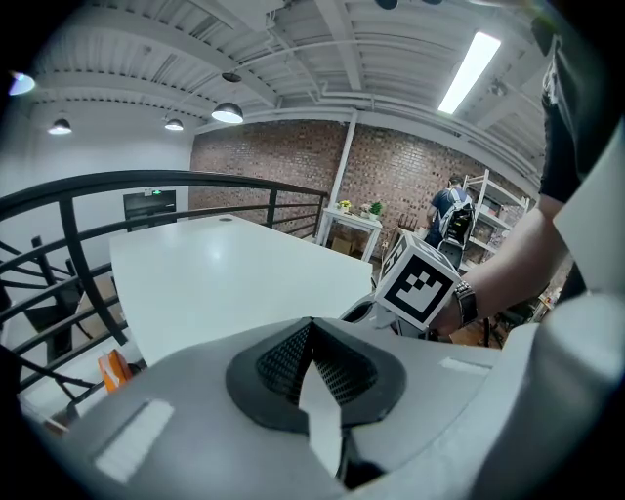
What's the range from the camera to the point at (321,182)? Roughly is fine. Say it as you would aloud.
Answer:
nine feet
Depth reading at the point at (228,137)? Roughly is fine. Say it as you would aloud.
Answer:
eleven feet
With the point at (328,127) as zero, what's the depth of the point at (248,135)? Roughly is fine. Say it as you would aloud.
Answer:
two feet
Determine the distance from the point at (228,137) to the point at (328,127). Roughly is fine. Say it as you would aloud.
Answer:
ten feet
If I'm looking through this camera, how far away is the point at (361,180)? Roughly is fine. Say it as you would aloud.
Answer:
eight feet
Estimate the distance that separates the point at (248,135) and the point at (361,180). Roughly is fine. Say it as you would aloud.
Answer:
ten feet
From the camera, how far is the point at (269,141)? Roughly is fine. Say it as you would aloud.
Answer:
nine feet
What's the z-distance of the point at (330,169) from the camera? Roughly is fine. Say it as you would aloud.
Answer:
eight feet
